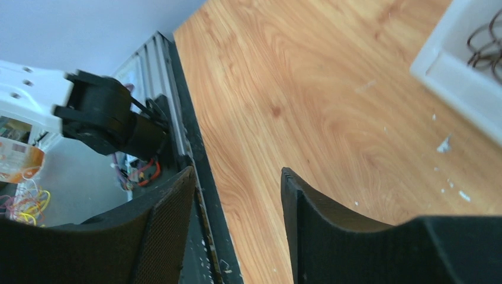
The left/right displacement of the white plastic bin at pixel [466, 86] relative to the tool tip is 16.5 centimetres right.
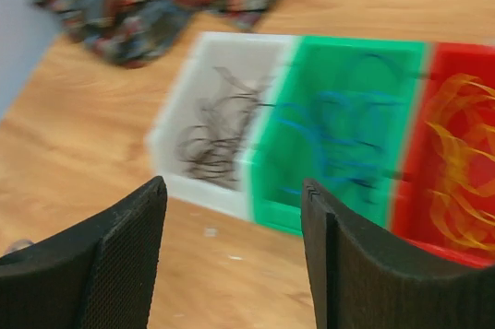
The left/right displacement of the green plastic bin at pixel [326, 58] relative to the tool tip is 7.9 centimetres right.
